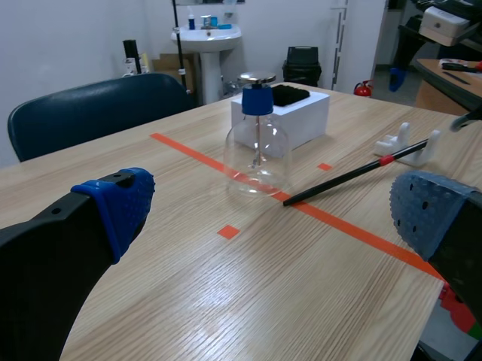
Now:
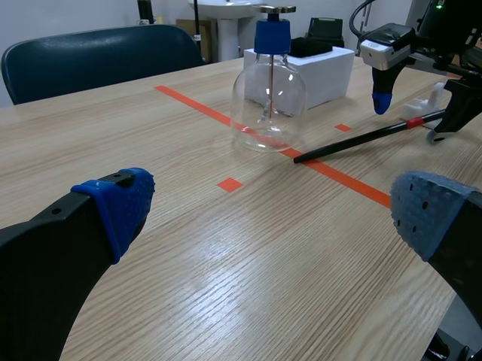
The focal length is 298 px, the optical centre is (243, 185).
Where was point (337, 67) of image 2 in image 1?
[315, 110]
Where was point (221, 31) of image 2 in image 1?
[203, 64]
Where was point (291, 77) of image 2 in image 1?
[275, 131]
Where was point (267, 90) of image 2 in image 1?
[255, 144]
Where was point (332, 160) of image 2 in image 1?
[317, 201]
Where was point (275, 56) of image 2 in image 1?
[260, 117]
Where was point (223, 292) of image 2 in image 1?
[232, 334]
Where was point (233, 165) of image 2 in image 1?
[230, 211]
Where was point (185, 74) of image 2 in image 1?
[177, 120]
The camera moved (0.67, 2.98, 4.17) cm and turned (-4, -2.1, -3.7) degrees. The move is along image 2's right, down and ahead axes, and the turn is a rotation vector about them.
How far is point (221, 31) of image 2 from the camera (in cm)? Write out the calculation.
Match in image 1: (203, 64)
Lens distortion: small
Corrected for the turn = (203, 64) rotated by (4, 2.1, 3.7) degrees = (222, 37)
Disparity in y = 37 - 31 = 6 px, too small to triangulate
Estimated depth ~ 228.5 cm
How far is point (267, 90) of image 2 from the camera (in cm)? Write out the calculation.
Match in image 1: (255, 144)
Lens distortion: small
Corrected for the turn = (255, 144) rotated by (4, 2.1, 3.7) degrees = (270, 124)
Disparity in y = 124 - 90 = 34 px
Pixels from centre = 124 - 185 = -61 px
Depth = (focal length * move down - pixels from centre * move ahead) / disparity = (298 * 2.98 - (-61) * 4.17) / 34 = (888.04 - (-254.37)) / 34 = 1142.41 / 34 = 33.6 cm
